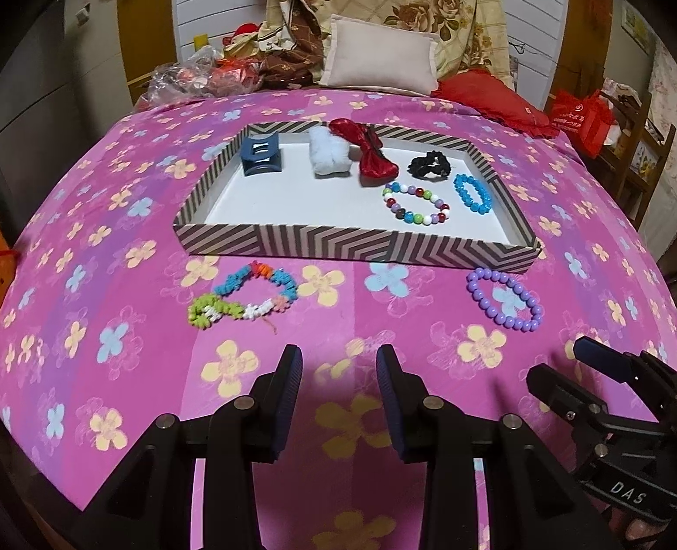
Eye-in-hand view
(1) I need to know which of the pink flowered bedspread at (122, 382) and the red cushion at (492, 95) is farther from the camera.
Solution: the red cushion
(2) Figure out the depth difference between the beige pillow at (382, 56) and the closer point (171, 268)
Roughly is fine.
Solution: 0.47 m
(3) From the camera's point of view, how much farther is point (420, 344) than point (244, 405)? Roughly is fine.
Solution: 0.10 m
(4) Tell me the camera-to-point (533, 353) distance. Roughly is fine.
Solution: 0.17 m
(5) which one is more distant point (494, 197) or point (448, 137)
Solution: point (448, 137)
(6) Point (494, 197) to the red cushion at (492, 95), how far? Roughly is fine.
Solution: 0.61 m
